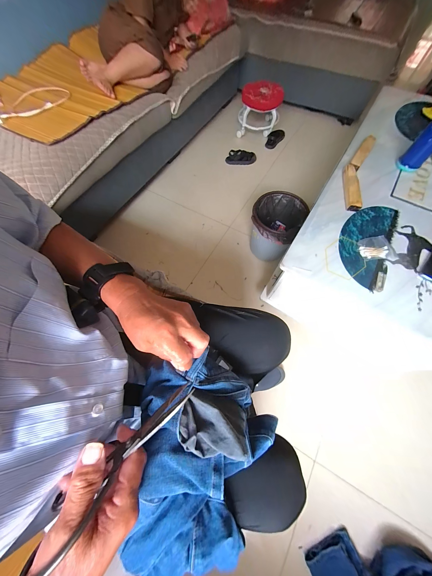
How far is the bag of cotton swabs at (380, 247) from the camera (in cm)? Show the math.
Edges: (358, 248), (396, 252)
True size ~ 12.2 cm
Size in pixels = sqrt((396 - 358)**2 + (252 - 248)**2) = 38 px
Focal length ~ 190 px
Depth = focal length * true size / size in pixels = 190 * 12.2 / 38 = 61.0 cm
